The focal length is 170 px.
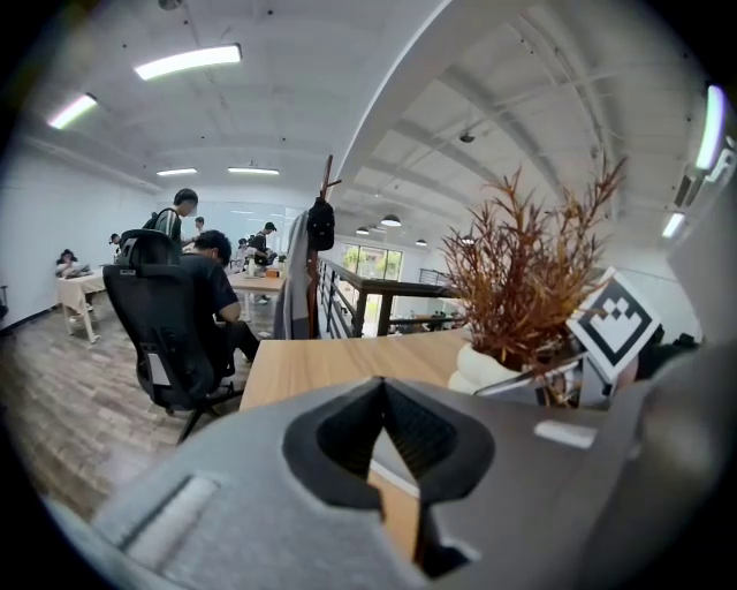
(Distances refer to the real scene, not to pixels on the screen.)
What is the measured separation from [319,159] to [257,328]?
435.7cm

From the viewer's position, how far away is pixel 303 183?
4.20 m

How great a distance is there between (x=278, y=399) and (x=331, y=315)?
1.76 m

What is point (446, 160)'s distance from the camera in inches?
132.59

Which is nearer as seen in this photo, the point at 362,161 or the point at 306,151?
the point at 362,161

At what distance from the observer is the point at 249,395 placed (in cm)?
36.4

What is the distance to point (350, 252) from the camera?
20.762ft

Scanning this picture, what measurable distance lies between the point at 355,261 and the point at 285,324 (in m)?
5.62

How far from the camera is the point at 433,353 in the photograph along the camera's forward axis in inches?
30.33

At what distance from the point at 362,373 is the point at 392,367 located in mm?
127

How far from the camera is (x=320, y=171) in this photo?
13.486 feet

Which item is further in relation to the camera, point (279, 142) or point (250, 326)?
point (279, 142)

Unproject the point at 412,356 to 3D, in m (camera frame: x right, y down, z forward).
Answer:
(0.169, 0.278, 0.721)

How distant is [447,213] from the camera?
239.16 inches

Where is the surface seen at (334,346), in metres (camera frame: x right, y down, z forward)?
(-0.168, 0.229, 0.716)

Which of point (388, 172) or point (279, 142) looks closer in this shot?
point (279, 142)

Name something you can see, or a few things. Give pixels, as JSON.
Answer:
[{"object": "potted flower", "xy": [518, 278]}, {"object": "tray", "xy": [524, 382]}]

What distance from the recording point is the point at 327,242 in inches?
37.92
